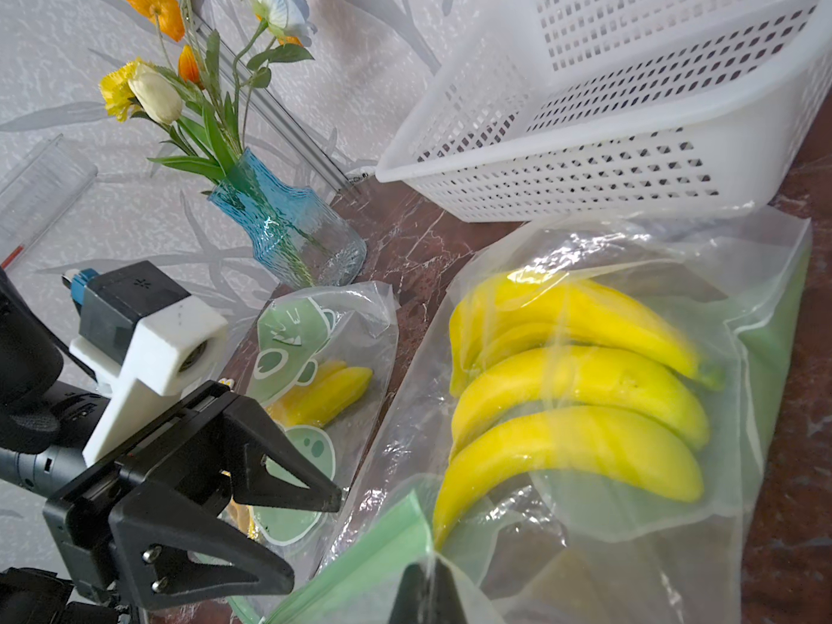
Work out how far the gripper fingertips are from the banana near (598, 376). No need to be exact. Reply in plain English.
Straight-line range from the fingertips to the banana near (598, 376): 6 inches.
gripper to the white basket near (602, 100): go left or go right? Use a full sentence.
To center on the white basket, the arm must translate right.
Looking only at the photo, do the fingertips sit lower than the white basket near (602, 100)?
Yes.
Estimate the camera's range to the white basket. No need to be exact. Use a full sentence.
The range from the camera to the white basket is 15 inches.
